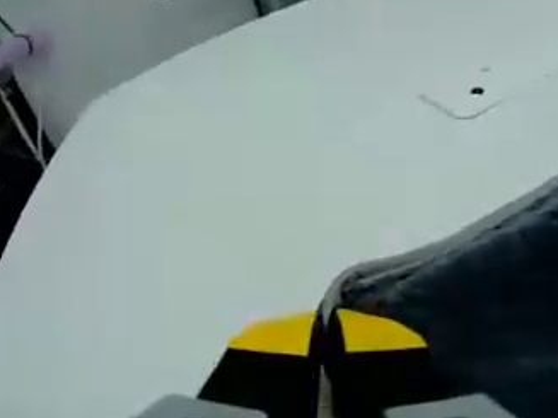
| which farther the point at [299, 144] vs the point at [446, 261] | The point at [299, 144]. |
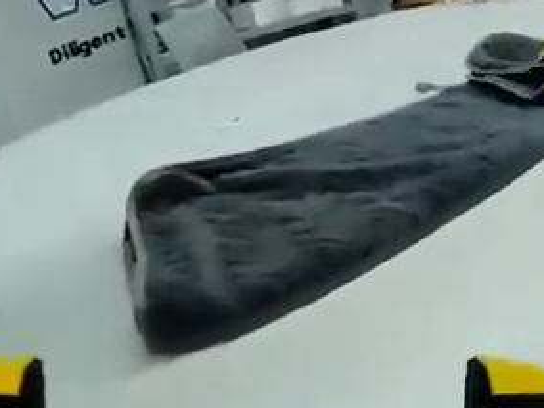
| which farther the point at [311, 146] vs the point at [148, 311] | The point at [311, 146]. |
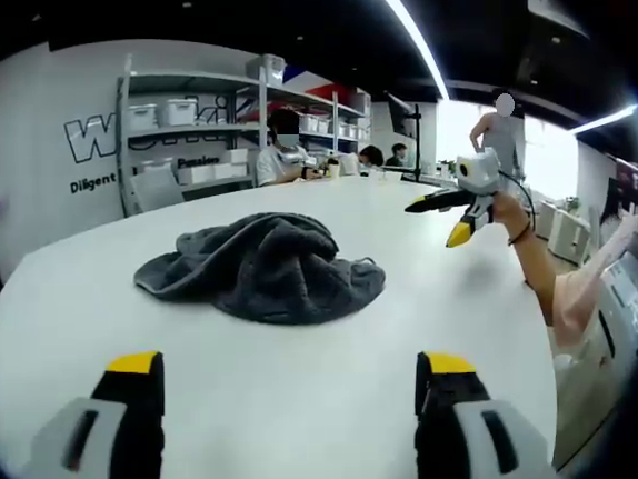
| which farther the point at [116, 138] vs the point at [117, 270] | The point at [116, 138]. |
